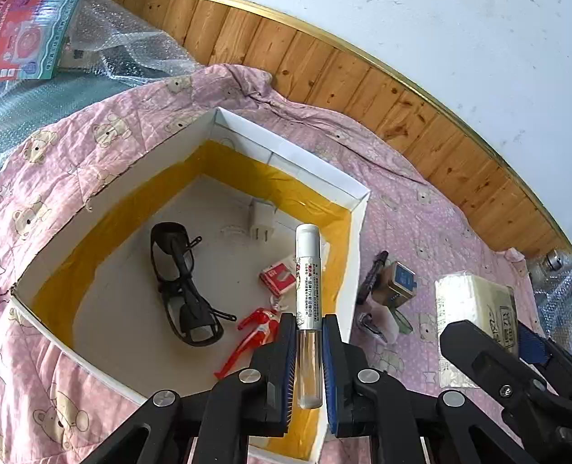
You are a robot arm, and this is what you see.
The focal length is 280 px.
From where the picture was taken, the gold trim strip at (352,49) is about 504 mm away.
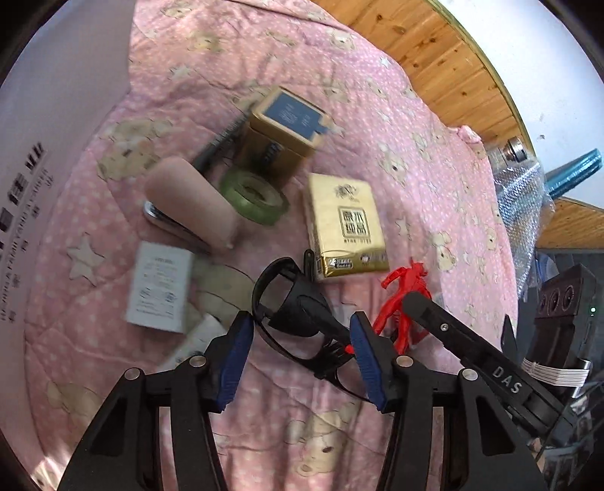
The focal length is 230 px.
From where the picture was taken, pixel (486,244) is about 375 mm away.
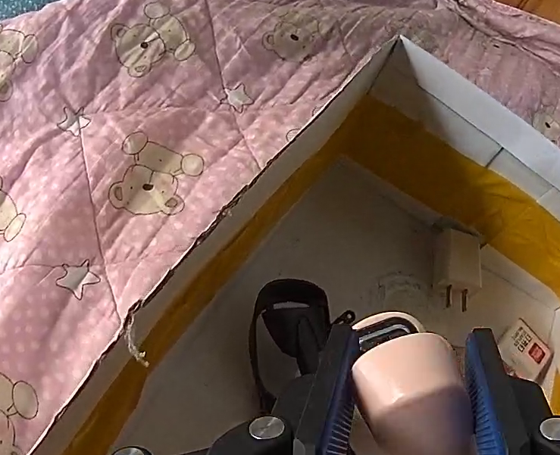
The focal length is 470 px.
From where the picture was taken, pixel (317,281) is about 293 mm away.
